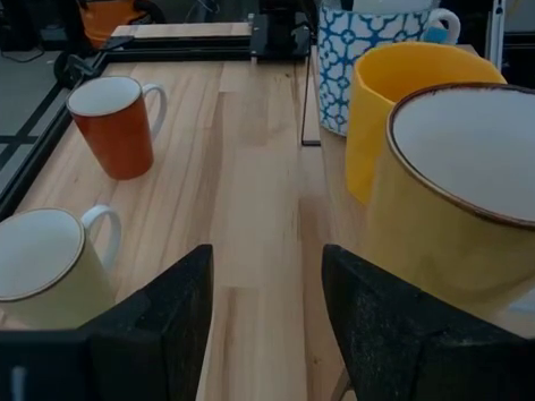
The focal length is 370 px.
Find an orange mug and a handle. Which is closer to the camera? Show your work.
Orange mug: at (105, 104), depth: about 45.8 cm
Handle: at (100, 210), depth: about 36.4 cm
Compare the depths: 36.4 < 45.8
Closer: handle
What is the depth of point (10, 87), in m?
2.436
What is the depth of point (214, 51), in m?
0.745
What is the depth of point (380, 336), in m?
0.073
